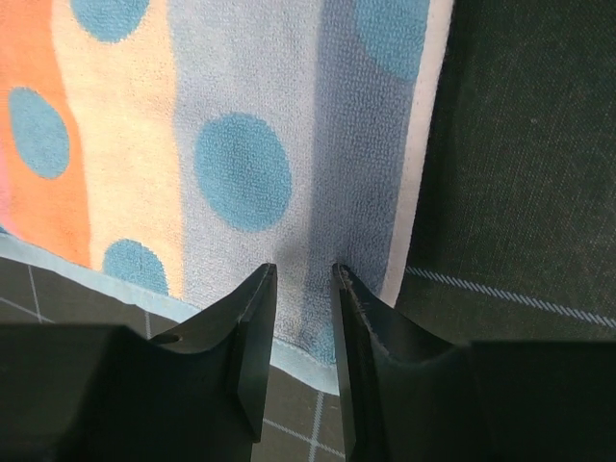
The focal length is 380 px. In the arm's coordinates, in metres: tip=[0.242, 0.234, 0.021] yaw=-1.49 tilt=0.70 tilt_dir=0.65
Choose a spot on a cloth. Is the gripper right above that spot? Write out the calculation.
Cloth: at (512, 255)
Spot straight below the gripper: (304, 274)
Offset right in the image ≈ 0.073 m
Offset up in the image ≈ 0.017 m
Image right, in the arm's axes = (cos(yaw), sin(yaw)) = (cos(-1.49), sin(-1.49)) = (0.081, -0.997)
Image up, in the arm's axes = (-sin(yaw), cos(yaw)) = (0.997, 0.081)
Move = offset right × image right + offset up × image up = 0.073 × (0.081, -0.997) + 0.017 × (0.997, 0.081) = (0.023, -0.071) m
Goal = tip + move = (0.242, 0.234) + (0.023, -0.071) = (0.265, 0.163) m
Distance to move = √(0.023² + (-0.071)²) = 0.075 m
Lined up (within 0.02 m)? 0.075 ≥ 0.02, so no
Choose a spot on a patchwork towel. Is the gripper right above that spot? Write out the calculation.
Patchwork towel: at (191, 141)
Spot straight below the gripper: (304, 274)
Offset right in the image ≈ -0.050 m
Offset up in the image ≈ 0.050 m
Image right, in the arm's axes = (cos(yaw), sin(yaw)) = (cos(-1.49), sin(-1.49)) = (0.081, -0.997)
Image up, in the arm's axes = (-sin(yaw), cos(yaw)) = (0.997, 0.081)
Move = offset right × image right + offset up × image up = -0.050 × (0.081, -0.997) + 0.050 × (0.997, 0.081) = (0.046, 0.054) m
Goal = tip + move = (0.242, 0.234) + (0.046, 0.054) = (0.288, 0.288) m
Distance to move = √(0.046² + 0.054²) = 0.071 m
Lined up (within 0.02 m)? 0.071 ≥ 0.02, so no
